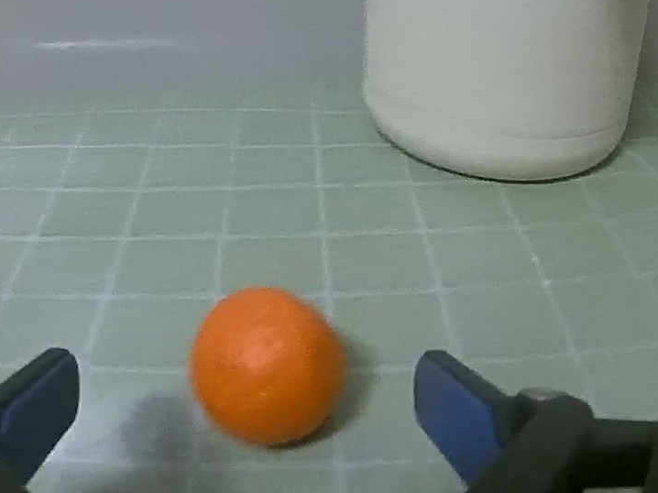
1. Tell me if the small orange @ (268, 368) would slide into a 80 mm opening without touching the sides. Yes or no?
yes
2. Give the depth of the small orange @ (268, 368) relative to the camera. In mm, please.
157 mm
